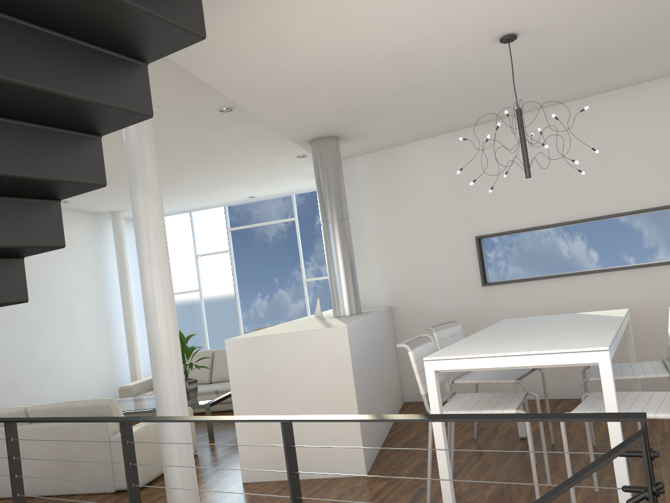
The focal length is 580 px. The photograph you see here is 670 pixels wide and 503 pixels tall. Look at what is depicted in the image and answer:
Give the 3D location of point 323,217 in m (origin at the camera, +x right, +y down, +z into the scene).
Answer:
(-0.09, -0.37, 4.39)

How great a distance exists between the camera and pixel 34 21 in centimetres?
146

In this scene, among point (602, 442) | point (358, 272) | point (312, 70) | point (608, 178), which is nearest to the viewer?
point (312, 70)

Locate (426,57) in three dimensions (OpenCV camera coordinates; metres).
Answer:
(0.48, -1.10, 3.05)

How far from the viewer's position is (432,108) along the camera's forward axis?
158 inches

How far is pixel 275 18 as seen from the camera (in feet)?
7.88

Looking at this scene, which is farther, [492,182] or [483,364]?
[492,182]

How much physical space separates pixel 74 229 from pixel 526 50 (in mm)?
5766

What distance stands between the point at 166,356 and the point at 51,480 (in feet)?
5.29

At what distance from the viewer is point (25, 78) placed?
56.4 inches

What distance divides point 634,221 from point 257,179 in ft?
13.0

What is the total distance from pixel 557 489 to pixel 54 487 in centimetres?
342

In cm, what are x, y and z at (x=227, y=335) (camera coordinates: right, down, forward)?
(-152, 98, 822)

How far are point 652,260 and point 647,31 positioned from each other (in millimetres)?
1720

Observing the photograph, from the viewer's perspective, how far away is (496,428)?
3.83m

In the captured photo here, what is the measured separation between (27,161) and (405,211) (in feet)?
11.9

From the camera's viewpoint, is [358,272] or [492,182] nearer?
[492,182]

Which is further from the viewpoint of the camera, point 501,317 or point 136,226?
point 501,317

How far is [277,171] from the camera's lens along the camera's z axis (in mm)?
6362

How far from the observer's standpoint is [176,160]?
17.3ft

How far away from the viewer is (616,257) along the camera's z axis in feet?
14.0

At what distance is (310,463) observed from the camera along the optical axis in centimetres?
332

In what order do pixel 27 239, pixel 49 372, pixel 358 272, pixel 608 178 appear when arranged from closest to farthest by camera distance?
pixel 27 239 < pixel 608 178 < pixel 358 272 < pixel 49 372
